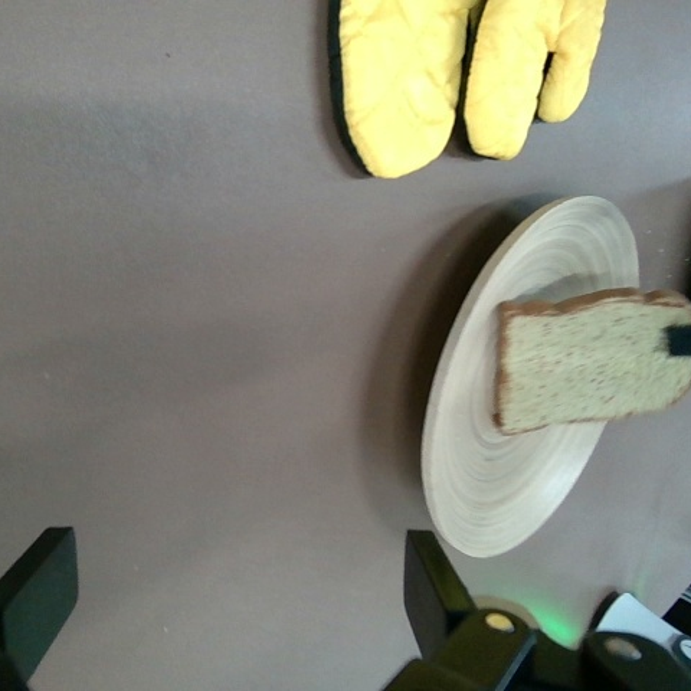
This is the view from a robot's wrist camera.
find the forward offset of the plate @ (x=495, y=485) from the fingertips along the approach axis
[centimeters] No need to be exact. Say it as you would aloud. Thirty-one centimetres
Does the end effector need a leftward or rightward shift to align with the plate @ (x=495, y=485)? Right
